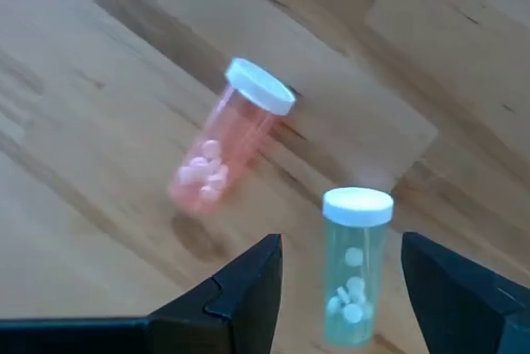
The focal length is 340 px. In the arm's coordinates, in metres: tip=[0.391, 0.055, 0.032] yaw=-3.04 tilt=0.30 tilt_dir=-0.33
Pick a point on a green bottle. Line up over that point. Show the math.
Green bottle: at (353, 264)
Where the gripper would land: (357, 228)
Offset right in the image ≈ -0.003 m
Offset up in the image ≈ -0.021 m
Image right, in the arm's axes = (cos(yaw), sin(yaw)) = (cos(-3.04), sin(-3.04)) = (-0.995, -0.101)
Image up, in the arm's axes = (-sin(yaw), cos(yaw)) = (0.101, -0.995)
Move = offset right × image right + offset up × image up = -0.003 × (-0.995, -0.101) + (-0.021) × (0.101, -0.995) = (0.001, 0.021) m
Goal = tip + move = (0.391, 0.055) + (0.001, 0.021) = (0.392, 0.076) m
Length of the move = √(0.001² + 0.021²) = 0.021 m
Lined up before the move (within 0.02 m)? 0.021 ≥ 0.02, so no
